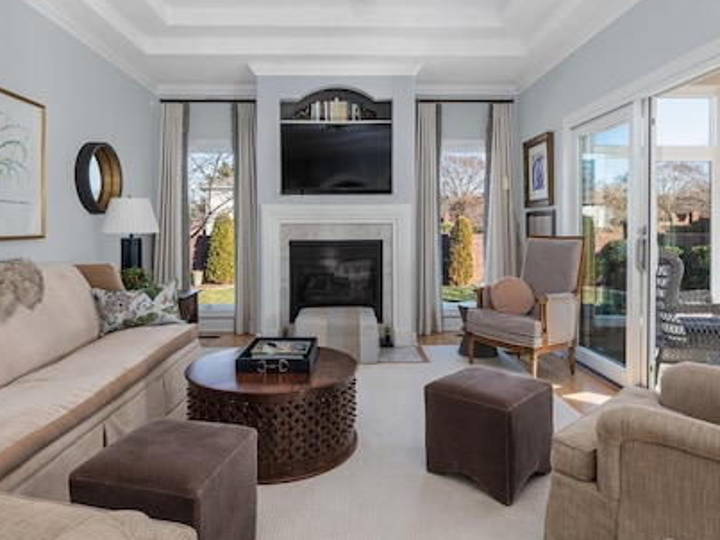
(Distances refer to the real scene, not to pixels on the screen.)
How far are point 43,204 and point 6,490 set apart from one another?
7.14ft

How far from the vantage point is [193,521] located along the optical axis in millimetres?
1519

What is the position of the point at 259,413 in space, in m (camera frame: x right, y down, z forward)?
(-0.46, 0.64, 2.29)

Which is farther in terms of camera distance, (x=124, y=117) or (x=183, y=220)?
(x=183, y=220)

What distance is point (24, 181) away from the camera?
3.00 m

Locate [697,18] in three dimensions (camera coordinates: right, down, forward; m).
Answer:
(1.81, -1.36, 2.58)

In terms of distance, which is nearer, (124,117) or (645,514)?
(645,514)

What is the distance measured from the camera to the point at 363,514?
209cm

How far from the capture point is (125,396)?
2.45m

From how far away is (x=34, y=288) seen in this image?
8.93 ft

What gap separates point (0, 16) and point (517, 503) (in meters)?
3.73

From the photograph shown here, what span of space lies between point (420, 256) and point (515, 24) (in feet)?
7.69

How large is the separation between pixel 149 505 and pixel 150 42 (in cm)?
388

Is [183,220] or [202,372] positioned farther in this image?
[183,220]

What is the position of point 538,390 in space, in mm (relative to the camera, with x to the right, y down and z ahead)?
(805, 534, 2300)

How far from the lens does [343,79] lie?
4506 mm

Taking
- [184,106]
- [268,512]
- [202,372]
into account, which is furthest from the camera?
[184,106]

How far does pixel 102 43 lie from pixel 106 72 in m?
0.25

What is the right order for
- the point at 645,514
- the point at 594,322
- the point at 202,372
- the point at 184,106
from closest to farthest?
the point at 645,514, the point at 202,372, the point at 594,322, the point at 184,106

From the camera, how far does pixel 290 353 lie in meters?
2.58

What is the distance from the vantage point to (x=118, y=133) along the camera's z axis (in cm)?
425

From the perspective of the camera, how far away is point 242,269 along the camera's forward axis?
5.20 meters

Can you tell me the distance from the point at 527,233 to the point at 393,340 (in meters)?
1.83
